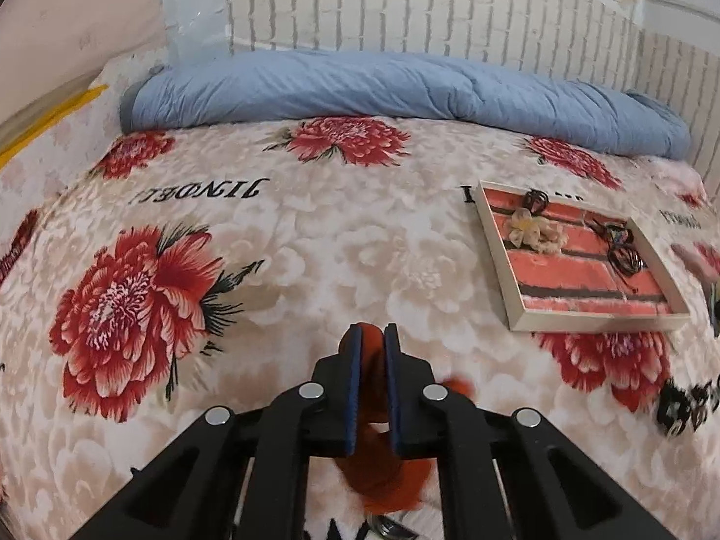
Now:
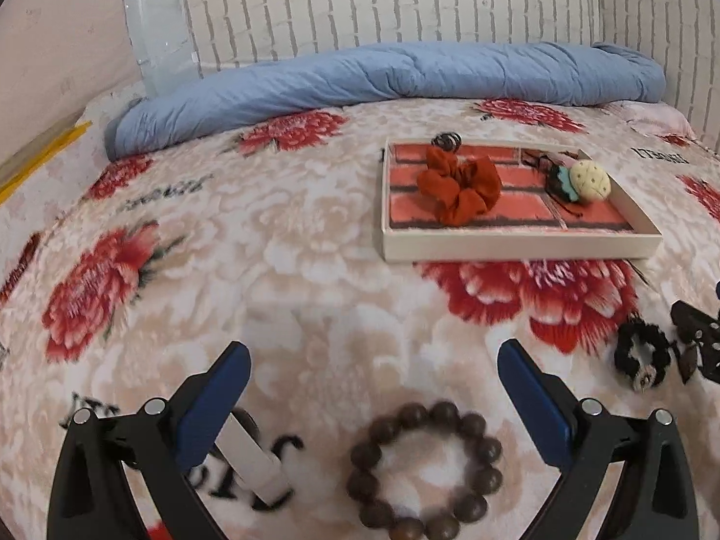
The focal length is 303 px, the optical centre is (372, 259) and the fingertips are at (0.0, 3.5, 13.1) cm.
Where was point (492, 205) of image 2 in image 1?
[576, 273]
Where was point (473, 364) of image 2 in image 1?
[583, 425]
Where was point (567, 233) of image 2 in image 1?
[639, 316]
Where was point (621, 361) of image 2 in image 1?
[661, 416]
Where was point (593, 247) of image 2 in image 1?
[650, 324]
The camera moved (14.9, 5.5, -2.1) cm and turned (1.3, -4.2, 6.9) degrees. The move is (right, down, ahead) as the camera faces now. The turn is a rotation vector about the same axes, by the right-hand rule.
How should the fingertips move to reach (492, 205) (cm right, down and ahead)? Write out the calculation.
In image 1: (576, 273)
Lens distortion: too large to triangulate
Depth ≈ 31.0 cm
Right of the camera ≈ 13.2 cm
Down from the camera ≈ -6.0 cm
Offset = (right, down, depth) − fingertips = (13.2, -6.0, 31.0) − (0.0, 3.5, 13.1) = (13.2, -9.5, 17.9) cm
Would closing now pinch that exact spot? no
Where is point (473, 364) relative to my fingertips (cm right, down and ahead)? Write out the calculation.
In image 1: (583, 425)
Lens distortion: too large to triangulate
Depth ≈ 19.8 cm
Right of the camera ≈ 7.2 cm
Down from the camera ≈ 7.5 cm
Offset = (right, down, depth) − fingertips = (7.2, 7.5, 19.8) − (0.0, 3.5, 13.1) = (7.2, 4.0, 6.7) cm
Would closing now pinch that exact spot? no
